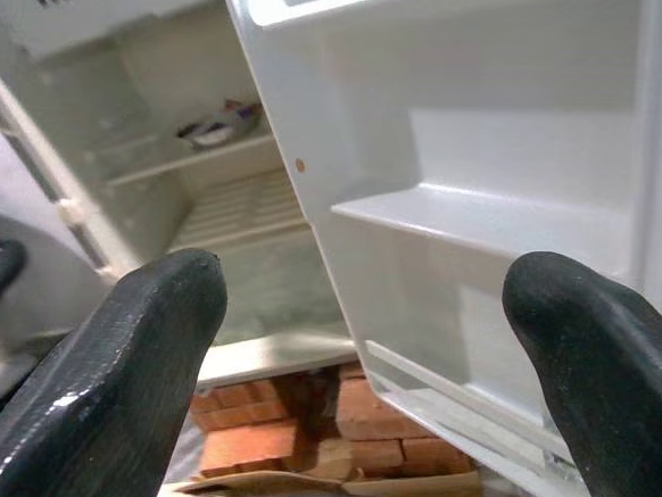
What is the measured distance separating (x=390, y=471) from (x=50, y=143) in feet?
2.637

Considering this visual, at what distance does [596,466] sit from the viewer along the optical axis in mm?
73

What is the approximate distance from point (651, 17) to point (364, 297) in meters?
0.444

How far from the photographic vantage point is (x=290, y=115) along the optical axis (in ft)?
1.592

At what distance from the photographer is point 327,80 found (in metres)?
0.488

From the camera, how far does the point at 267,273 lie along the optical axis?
878 mm

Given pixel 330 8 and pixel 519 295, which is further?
pixel 330 8

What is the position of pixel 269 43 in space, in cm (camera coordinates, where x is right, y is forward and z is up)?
(-6.0, 44.6, 20.0)

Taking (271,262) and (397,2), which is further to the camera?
(271,262)

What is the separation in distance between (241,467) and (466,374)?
1.809ft

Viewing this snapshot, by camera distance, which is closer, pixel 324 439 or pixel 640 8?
pixel 640 8

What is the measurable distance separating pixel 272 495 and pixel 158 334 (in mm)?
997

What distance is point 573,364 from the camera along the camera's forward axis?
0.259ft

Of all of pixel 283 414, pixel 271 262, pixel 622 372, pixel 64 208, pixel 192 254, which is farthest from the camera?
pixel 283 414

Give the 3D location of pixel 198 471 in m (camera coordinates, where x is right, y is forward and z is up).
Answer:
(-0.299, 1.033, -0.503)

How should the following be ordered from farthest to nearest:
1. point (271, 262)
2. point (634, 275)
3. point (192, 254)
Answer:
point (271, 262) > point (634, 275) > point (192, 254)

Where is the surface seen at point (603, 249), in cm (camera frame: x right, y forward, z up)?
(20.5, 33.9, -0.1)

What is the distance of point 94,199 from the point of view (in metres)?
0.750

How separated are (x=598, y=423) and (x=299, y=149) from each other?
0.459 metres

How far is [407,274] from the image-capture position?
0.614 meters

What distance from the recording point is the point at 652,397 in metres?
0.060

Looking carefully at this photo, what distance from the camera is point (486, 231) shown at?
1.321ft

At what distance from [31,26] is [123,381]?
2.570 feet
